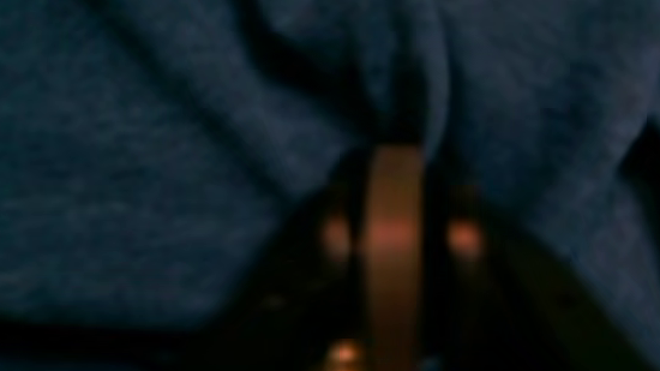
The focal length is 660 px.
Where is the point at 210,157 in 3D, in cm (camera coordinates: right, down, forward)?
(-1.9, -0.4, 11.4)

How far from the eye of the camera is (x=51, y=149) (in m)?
0.116

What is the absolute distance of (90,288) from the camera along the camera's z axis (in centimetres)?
11.3

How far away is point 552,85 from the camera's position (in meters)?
0.104

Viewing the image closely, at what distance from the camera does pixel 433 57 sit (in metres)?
0.103

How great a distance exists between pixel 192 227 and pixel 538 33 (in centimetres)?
6.5

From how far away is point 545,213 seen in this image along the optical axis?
0.103 metres

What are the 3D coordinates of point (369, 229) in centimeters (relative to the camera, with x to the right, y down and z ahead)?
(0.6, 0.7, 9.5)

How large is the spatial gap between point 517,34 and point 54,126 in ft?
0.254

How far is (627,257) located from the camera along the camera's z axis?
0.118 m

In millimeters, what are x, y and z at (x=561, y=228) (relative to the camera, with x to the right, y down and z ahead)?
(38, 7, 103)

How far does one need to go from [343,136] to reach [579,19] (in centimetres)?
4.2

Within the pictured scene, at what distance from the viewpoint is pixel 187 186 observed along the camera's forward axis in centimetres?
11.4

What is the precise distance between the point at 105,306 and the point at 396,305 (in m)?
0.050

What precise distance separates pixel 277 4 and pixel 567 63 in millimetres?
47

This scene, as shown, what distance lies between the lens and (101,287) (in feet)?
0.371

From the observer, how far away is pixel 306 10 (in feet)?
0.358
